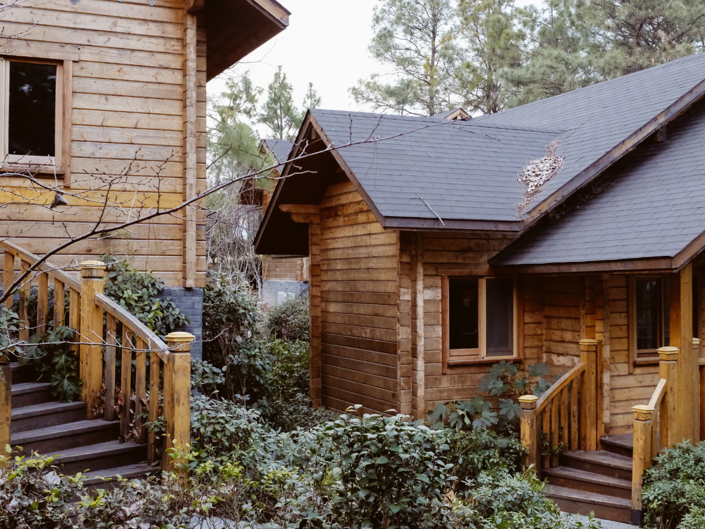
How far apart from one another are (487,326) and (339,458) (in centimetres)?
685

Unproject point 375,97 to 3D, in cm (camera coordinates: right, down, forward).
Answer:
(102, -735, 3251)

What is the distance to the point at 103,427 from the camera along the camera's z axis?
666 cm

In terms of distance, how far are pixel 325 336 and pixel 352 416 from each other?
8.52 meters

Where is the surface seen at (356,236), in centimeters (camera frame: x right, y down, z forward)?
(6, -46, 1202)

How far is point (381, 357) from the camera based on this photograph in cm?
1105

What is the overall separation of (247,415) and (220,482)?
7.58 feet

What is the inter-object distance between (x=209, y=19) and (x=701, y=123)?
7793 millimetres

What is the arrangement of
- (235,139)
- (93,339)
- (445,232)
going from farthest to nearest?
(235,139), (445,232), (93,339)

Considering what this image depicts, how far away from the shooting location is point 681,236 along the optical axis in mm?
8342

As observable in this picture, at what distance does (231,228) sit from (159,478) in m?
19.0

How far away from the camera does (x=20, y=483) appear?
4.32 metres

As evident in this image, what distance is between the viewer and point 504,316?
1112 cm

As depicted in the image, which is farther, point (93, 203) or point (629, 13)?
point (629, 13)

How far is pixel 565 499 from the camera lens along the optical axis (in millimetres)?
8895

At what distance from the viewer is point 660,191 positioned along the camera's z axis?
10087 mm

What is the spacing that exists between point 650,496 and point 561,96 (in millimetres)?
10222

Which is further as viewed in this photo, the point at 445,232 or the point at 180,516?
the point at 445,232

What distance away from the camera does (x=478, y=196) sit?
10650 mm

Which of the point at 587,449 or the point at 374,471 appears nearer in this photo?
the point at 374,471

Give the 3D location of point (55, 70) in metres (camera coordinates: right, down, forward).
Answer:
(-3.56, -2.33, 8.86)

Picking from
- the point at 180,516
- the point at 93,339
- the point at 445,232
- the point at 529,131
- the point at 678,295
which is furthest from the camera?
the point at 529,131

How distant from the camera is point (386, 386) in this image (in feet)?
35.6
